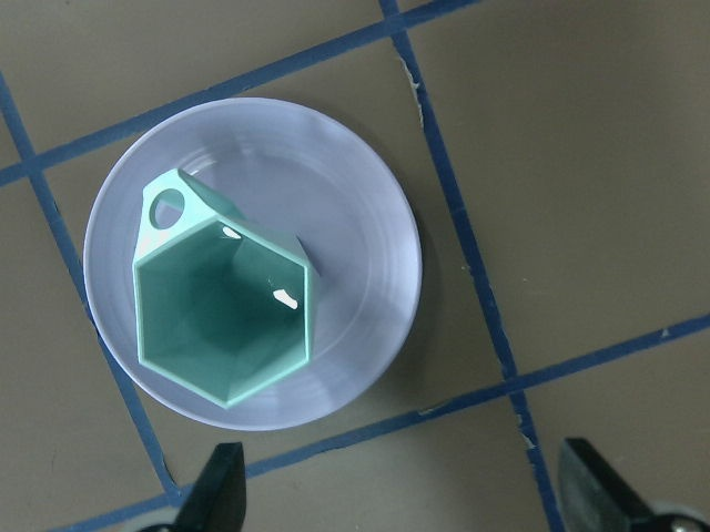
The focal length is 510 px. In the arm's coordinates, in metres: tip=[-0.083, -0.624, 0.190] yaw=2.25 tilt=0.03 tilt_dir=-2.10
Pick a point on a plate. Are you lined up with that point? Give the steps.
Plate: at (302, 176)
Where the gripper would land: (383, 340)
Gap right in the image: about -0.047 m
Gap up in the image: about 0.101 m
Image right, in the arm's axes = (cos(yaw), sin(yaw)) = (cos(2.25), sin(2.25)) = (-0.628, 0.778)
Image up, in the arm's axes = (-sin(yaw), cos(yaw)) = (-0.778, -0.628)
Move = gap right * image right + gap up * image up = -0.047 * (-0.628, 0.778) + 0.101 * (-0.778, -0.628) = (-0.049, -0.100) m
Target = tip + move = (-0.083, -0.624) + (-0.049, -0.100) = (-0.132, -0.724) m
Length of the move = sqrt((-0.049)^2 + (-0.100)^2) = 0.111 m
Lined up (within 0.02 m)? 0.111 >= 0.02, so no
